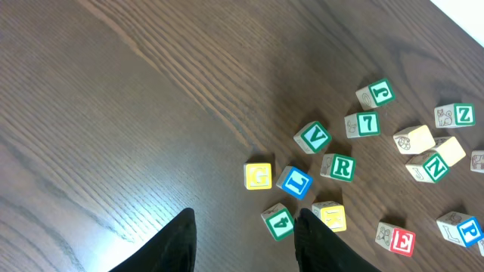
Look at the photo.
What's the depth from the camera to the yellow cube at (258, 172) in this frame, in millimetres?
Somewhere near 291 mm.

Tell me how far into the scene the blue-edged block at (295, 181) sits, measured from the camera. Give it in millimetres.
I'd estimate 294 mm.

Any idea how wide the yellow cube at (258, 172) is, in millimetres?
About 31 mm, judging by the image.

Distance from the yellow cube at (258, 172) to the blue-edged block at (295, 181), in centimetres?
Around 4.6 cm.

